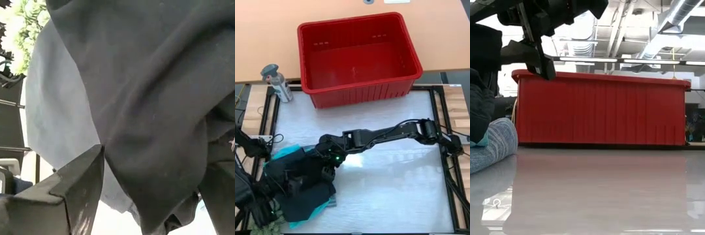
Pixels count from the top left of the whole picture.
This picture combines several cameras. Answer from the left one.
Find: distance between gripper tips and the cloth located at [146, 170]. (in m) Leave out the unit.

0.017

